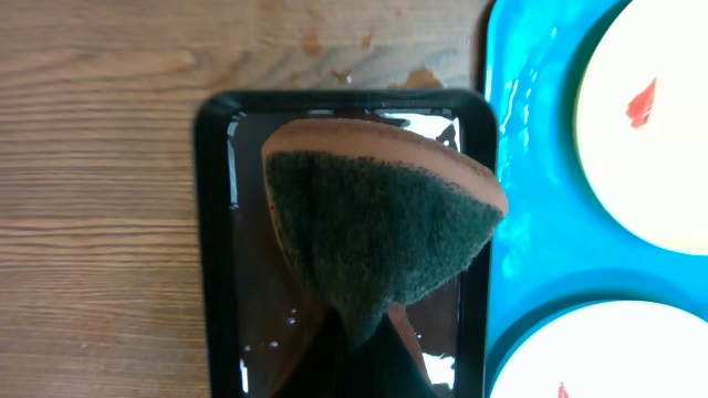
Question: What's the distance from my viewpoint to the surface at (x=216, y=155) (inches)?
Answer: I'd estimate 9.7 inches.

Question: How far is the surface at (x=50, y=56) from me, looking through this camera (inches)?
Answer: Roughly 10.1 inches.

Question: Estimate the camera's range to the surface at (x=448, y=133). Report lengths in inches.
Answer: That's 9.8 inches.

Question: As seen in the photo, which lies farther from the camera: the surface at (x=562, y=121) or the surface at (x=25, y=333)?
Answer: The surface at (x=25, y=333) sits farther back.

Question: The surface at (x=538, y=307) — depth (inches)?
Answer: The depth is 10.6 inches.

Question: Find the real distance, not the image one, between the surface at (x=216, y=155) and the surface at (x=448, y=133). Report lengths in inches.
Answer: Best guess: 6.4 inches.

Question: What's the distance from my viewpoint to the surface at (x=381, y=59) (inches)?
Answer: 9.8 inches, roughly.

